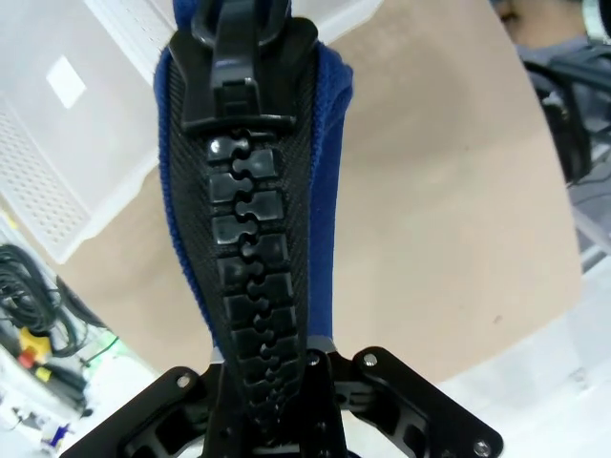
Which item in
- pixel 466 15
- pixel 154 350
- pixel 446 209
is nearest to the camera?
pixel 466 15

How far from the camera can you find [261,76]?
64 mm

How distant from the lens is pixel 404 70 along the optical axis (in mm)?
271

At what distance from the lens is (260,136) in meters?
0.065

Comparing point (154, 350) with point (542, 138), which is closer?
point (542, 138)

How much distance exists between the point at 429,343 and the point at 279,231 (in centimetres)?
38.2

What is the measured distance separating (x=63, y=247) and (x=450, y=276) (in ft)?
1.301

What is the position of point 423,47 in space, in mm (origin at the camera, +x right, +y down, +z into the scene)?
(107, -167, 258)

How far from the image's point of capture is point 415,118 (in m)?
0.287

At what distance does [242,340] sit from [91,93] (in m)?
0.317

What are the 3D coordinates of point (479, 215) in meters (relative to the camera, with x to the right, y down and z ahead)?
(0.176, -0.024, 0.309)

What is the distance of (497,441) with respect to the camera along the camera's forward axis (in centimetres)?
7.0

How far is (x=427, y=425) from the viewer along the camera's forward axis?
3.14 inches

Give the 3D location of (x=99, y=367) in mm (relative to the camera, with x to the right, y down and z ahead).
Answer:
(-382, 246, 560)

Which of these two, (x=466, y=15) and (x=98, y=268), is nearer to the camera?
(x=466, y=15)

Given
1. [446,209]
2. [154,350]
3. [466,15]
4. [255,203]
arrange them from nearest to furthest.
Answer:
[255,203]
[466,15]
[446,209]
[154,350]

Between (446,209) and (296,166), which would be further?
(446,209)

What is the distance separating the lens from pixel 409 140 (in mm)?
297

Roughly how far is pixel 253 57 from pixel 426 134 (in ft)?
0.868

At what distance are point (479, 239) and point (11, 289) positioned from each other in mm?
754

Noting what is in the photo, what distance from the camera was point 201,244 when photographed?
0.070 metres

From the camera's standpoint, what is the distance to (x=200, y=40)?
0.067m

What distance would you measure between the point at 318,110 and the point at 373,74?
24.2 centimetres
